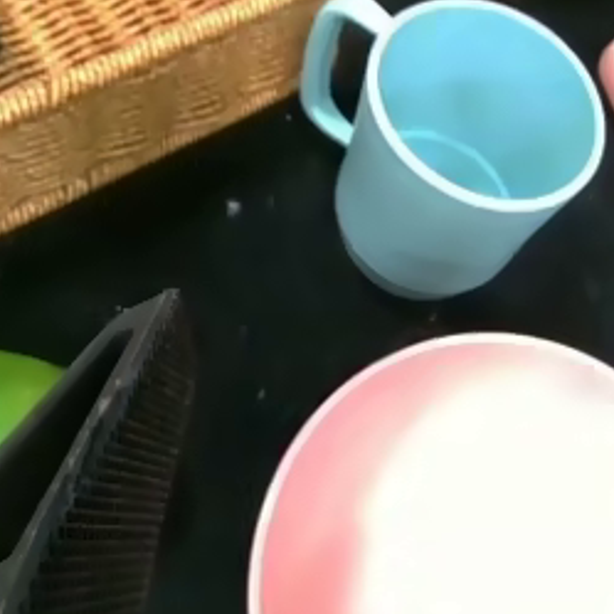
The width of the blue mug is 8.9 cm.
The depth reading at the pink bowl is 28.6 cm.
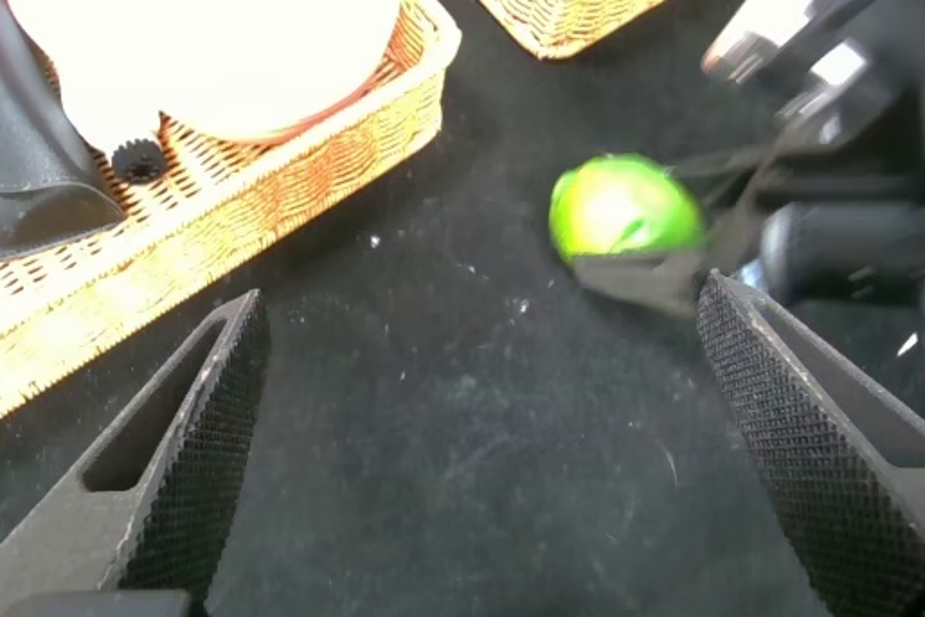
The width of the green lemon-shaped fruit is 6.9 cm.
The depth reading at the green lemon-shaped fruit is 27.9 cm.
